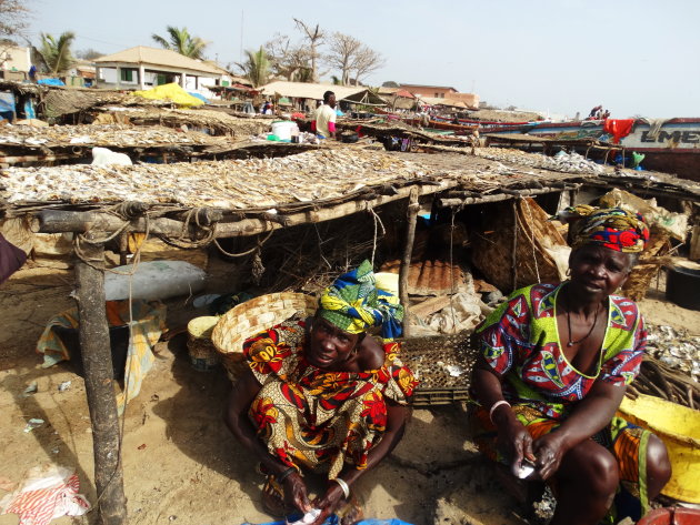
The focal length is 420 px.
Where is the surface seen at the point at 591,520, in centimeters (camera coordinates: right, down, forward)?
(121, 129, 212)

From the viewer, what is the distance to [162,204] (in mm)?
2527

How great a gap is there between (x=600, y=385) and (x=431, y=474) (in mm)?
1504

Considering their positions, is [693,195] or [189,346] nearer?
[189,346]

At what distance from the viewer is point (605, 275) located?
2.17 meters

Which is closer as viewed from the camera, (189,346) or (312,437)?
(312,437)

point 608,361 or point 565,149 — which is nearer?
point 608,361

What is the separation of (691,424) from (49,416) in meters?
4.93

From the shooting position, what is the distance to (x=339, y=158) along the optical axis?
5.34m

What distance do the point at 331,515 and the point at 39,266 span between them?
6.56 metres

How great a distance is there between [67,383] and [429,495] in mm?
3428

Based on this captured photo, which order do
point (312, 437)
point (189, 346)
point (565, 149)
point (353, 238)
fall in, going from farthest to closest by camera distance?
point (565, 149) > point (353, 238) > point (189, 346) > point (312, 437)

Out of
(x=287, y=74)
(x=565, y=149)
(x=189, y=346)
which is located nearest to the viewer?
(x=189, y=346)

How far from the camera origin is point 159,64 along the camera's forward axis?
28234 mm

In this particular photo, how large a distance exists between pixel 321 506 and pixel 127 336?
2839mm

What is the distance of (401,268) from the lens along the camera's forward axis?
15.4 feet

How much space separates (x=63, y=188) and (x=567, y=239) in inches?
270

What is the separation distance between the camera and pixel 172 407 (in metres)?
3.81

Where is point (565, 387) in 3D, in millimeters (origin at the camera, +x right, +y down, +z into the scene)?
(1182, 690, 2326)

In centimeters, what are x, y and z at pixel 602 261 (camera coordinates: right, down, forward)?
(129, -1, 216)

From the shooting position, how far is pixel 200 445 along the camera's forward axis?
3.39m

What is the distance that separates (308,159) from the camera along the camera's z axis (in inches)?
203

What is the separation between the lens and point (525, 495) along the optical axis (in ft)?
8.04
